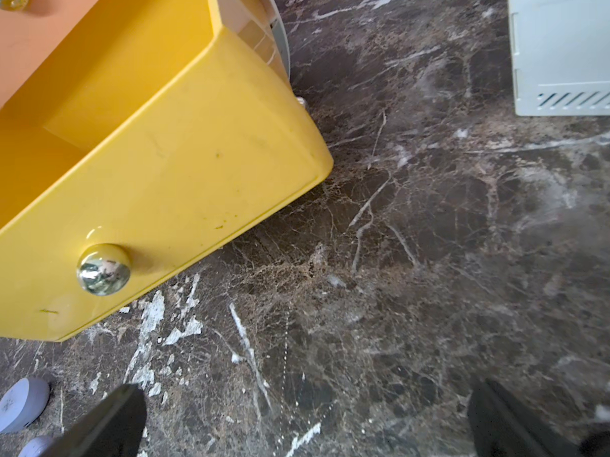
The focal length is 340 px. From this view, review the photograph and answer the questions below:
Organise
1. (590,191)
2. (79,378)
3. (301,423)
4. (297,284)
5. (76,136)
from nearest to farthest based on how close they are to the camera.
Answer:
1. (590,191)
2. (301,423)
3. (297,284)
4. (76,136)
5. (79,378)

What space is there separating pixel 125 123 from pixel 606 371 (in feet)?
0.742

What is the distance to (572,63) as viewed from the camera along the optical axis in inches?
6.89

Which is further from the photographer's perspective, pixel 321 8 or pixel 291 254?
pixel 321 8

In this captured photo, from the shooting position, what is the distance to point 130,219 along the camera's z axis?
0.491 feet

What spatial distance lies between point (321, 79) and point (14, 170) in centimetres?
27.0

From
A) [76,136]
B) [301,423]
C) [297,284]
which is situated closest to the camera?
[301,423]

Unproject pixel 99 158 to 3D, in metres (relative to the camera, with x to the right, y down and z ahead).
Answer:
(-0.075, -0.024, 0.122)

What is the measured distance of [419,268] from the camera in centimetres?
22.1

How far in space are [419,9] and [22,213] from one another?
331 millimetres

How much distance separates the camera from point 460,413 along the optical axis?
0.603 feet

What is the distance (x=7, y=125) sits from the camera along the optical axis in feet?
0.833

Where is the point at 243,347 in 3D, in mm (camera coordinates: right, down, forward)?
(-48, 86, 269)

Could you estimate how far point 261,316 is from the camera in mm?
272

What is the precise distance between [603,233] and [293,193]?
162 millimetres

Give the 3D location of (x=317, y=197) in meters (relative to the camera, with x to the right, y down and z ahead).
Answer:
(0.010, -0.025, 0.286)

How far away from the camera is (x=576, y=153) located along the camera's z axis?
0.647 ft

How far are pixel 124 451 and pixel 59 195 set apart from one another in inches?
3.61

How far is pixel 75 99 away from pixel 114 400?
262 mm

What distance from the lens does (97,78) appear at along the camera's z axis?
0.836 ft

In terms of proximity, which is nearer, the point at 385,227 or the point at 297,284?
the point at 385,227

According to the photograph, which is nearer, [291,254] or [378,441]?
[378,441]

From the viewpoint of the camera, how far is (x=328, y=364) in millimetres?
230
